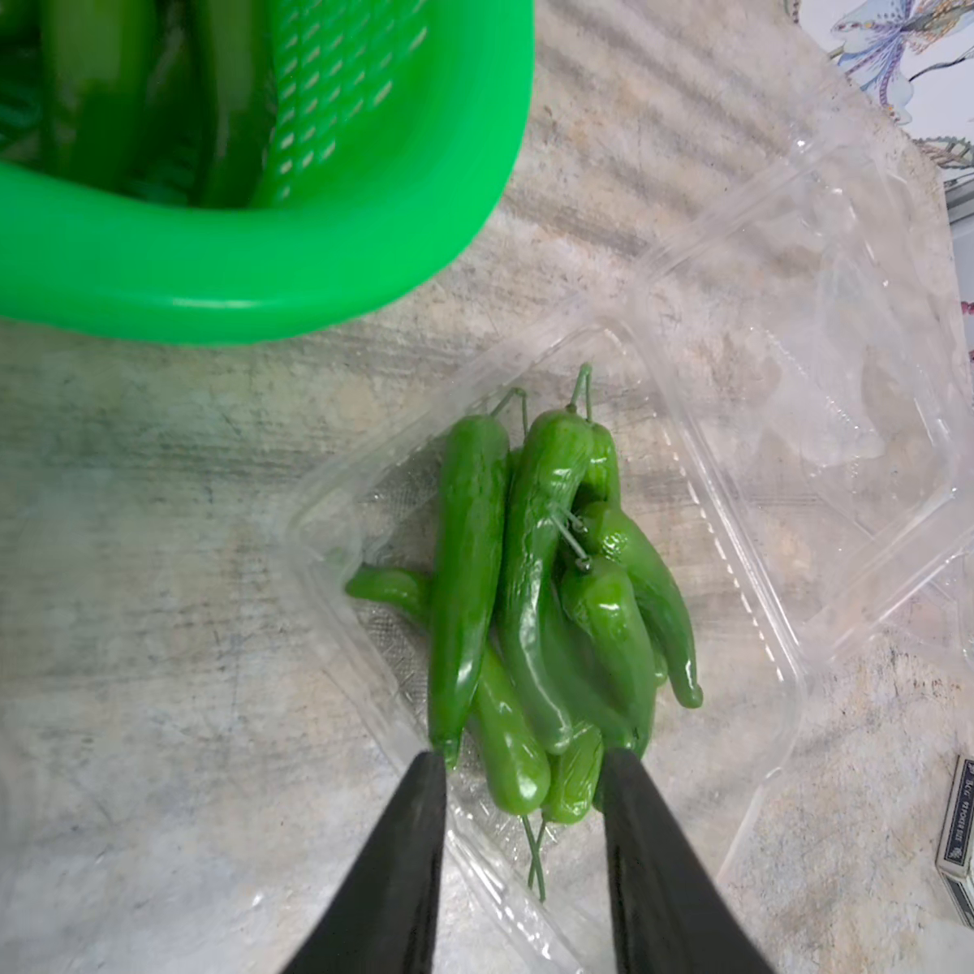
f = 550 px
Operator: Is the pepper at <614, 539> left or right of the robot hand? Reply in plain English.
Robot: To reach the pepper at <614, 539>, the hand has to go right.
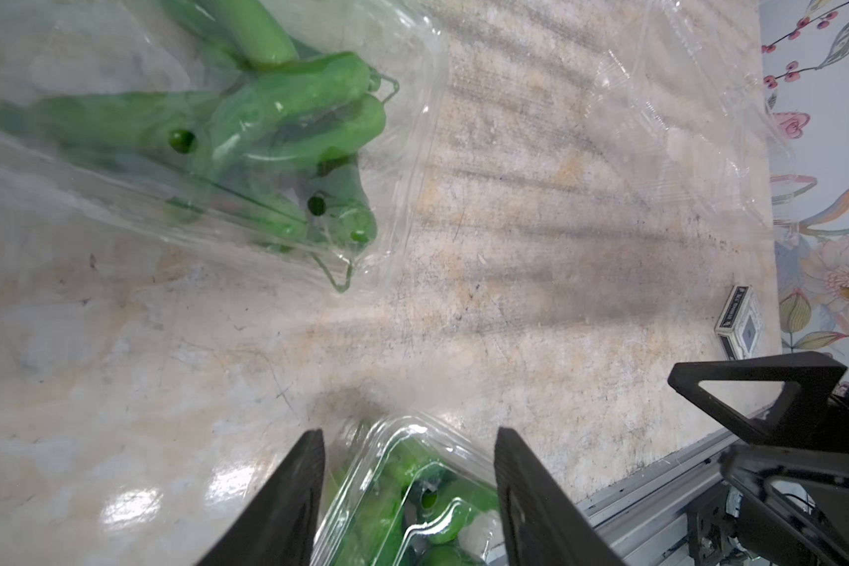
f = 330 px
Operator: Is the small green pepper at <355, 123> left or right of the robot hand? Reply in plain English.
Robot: To reach the small green pepper at <355, 123>, the hand has to go left.
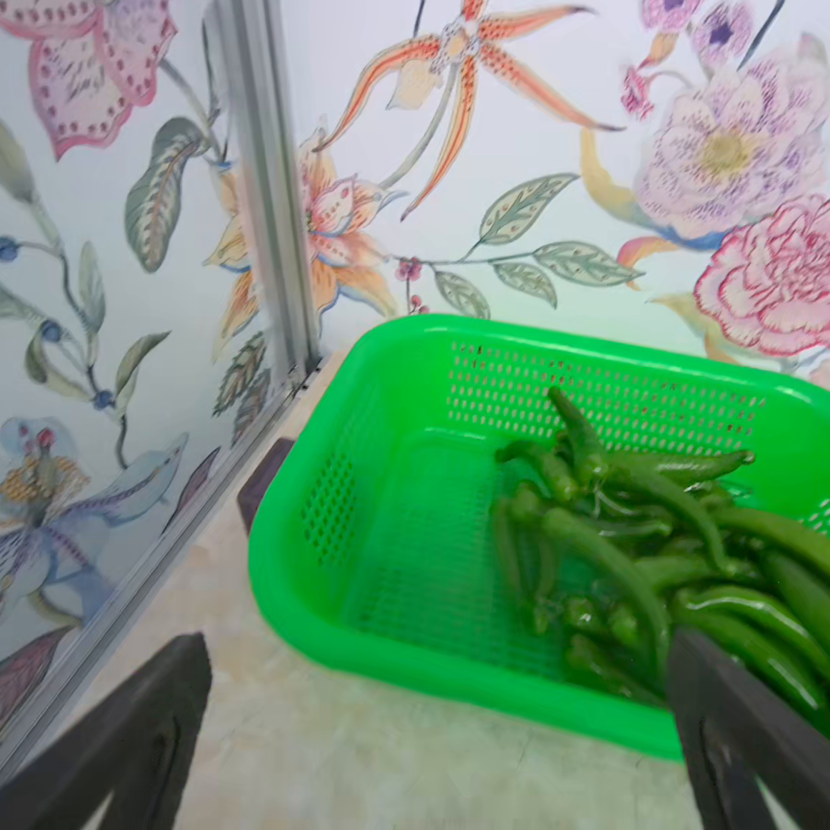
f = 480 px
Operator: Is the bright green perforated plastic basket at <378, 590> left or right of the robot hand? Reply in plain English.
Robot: To reach the bright green perforated plastic basket, the hand has to go left.
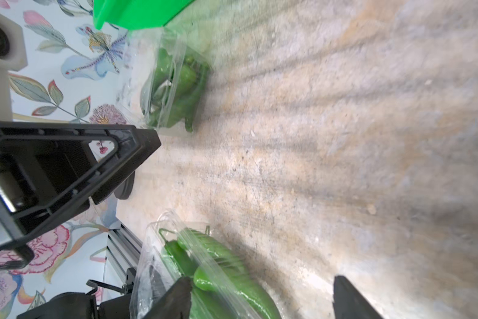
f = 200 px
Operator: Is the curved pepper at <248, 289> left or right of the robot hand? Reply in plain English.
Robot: To reach the curved pepper at <248, 289>, the hand has to go left.
